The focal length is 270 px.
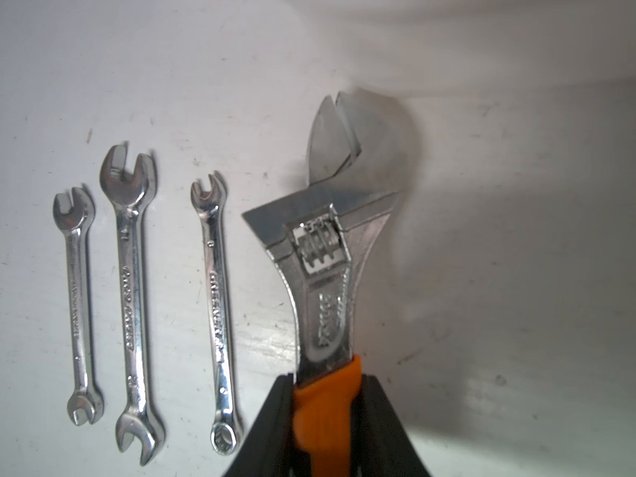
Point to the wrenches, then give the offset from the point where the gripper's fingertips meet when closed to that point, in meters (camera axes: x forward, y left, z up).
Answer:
[131,297], offset (0.040, 0.095, 0.023)

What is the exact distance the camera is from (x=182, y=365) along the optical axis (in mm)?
132

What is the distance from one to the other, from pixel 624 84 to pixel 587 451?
0.365 ft

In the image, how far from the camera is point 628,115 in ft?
0.263

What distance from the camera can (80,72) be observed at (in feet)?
0.462

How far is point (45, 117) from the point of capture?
5.87 inches

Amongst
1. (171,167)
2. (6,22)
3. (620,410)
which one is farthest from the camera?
(6,22)

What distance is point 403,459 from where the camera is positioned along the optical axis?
6.1 cm

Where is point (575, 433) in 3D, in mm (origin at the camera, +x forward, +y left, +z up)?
(89, -87, -61)

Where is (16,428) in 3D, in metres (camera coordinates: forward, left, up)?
(0.170, 0.187, -0.110)

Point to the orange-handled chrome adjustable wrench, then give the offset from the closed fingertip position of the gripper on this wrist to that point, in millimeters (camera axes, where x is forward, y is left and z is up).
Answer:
(322, 289), offset (-16, 1, 36)

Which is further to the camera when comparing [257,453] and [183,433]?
[183,433]

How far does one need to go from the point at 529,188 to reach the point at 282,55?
0.104 metres

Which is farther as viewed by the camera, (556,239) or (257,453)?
(556,239)

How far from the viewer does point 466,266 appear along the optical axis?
0.312 feet

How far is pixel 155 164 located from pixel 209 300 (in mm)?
67

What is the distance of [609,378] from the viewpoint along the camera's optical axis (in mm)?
86

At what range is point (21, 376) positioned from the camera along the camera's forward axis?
16.6 cm

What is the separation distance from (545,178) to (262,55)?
115mm
